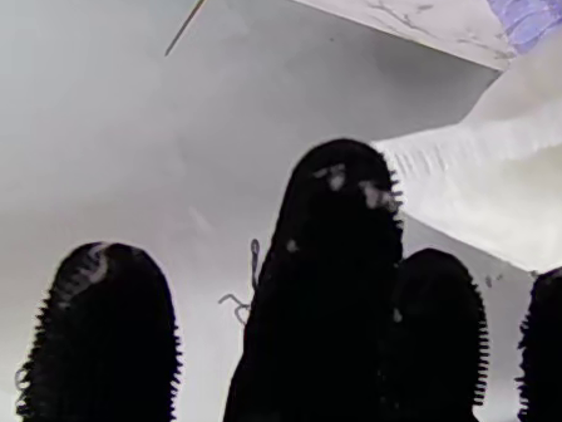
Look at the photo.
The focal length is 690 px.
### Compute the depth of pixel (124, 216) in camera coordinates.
0.643 meters

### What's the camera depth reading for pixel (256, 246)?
0.656 meters

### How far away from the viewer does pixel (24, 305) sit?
0.635 meters

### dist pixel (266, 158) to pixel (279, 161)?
0.012 meters

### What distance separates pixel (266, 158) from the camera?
0.660 meters

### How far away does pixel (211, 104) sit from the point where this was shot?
0.653 meters

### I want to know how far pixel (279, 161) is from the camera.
0.661 meters

